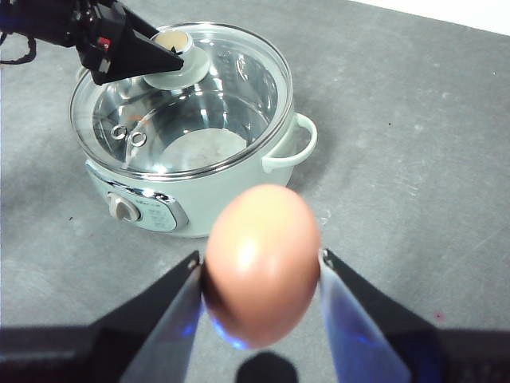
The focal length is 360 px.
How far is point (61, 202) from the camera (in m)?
0.484
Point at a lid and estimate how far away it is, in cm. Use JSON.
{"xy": [188, 123], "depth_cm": 51.6}
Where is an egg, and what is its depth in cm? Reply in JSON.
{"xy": [260, 261], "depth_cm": 10.9}
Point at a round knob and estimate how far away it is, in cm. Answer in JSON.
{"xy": [123, 209], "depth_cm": 36.9}
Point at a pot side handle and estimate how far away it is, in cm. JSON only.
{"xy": [272, 163], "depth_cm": 35.3}
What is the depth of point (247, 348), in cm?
11.9
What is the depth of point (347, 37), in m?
0.650
